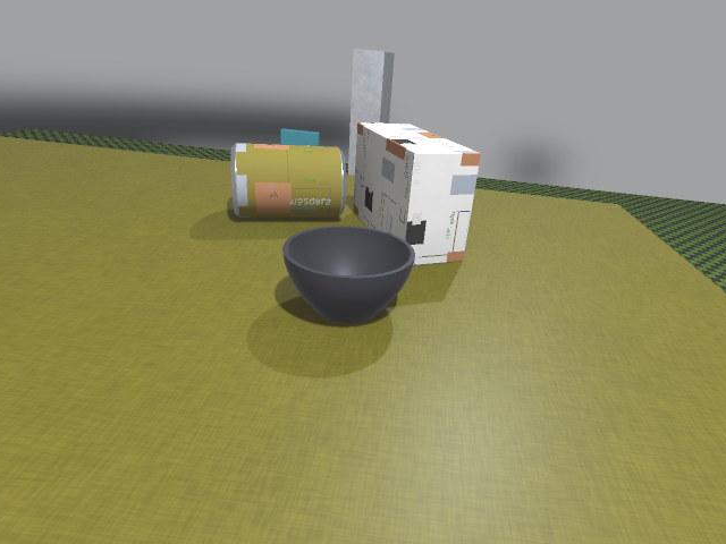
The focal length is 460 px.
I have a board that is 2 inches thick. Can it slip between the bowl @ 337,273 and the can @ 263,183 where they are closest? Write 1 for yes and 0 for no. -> 1
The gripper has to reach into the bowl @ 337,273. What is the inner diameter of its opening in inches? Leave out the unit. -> 3
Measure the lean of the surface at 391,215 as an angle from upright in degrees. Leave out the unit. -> 0
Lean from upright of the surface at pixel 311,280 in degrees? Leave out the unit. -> 10
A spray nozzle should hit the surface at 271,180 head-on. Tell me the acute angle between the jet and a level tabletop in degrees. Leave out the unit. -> 16
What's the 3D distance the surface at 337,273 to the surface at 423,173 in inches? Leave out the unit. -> 4
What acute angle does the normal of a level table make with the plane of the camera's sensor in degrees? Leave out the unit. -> 26
